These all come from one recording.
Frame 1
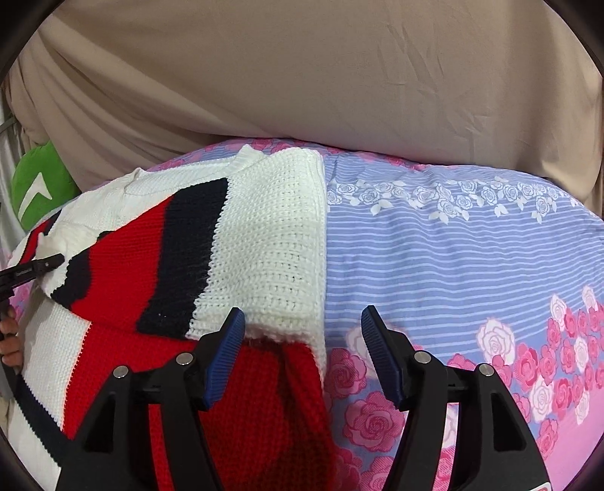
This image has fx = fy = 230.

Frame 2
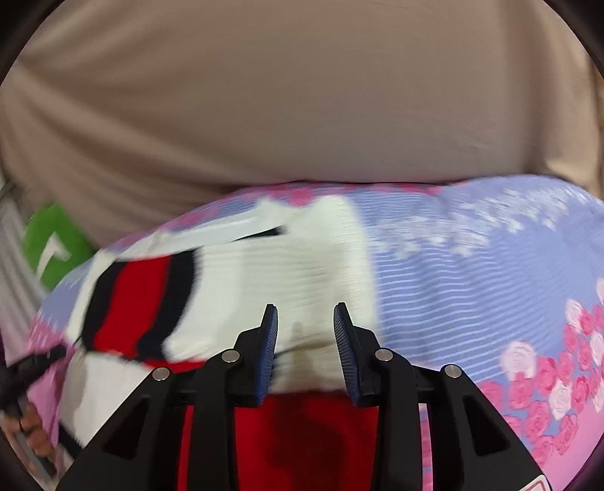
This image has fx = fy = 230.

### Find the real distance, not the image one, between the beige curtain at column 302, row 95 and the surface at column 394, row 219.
6.3 inches.

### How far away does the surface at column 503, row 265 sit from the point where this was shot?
6.1 inches.

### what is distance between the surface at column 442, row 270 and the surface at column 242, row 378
6.9 inches.

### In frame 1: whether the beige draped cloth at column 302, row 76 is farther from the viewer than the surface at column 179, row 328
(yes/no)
Yes.

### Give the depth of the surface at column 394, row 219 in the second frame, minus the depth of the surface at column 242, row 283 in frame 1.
4.6 inches.

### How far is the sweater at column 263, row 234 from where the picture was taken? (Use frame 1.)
5.1 inches.

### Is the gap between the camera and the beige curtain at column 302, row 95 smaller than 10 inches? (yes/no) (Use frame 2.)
Yes.

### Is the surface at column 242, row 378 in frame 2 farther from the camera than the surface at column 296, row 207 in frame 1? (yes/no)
No.

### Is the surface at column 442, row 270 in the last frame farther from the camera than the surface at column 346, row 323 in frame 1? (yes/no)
Yes.

